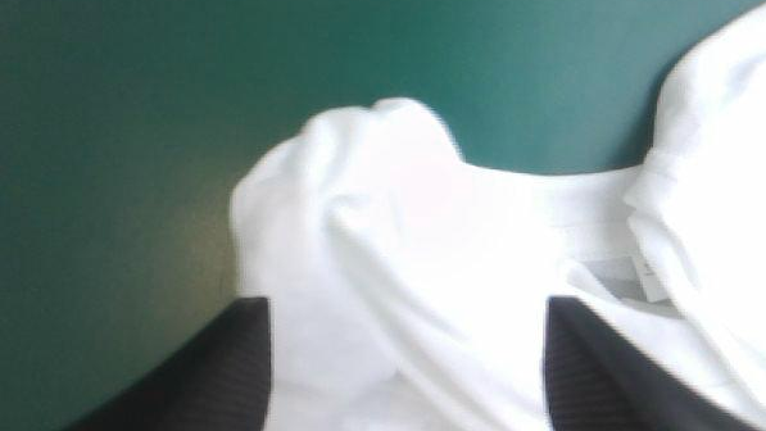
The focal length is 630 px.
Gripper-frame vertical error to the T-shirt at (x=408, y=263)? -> Down by 1.1 inches
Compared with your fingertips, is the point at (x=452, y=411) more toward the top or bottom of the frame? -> Bottom
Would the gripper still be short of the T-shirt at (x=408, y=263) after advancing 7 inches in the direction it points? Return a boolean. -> False
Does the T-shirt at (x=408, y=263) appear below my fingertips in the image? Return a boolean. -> False
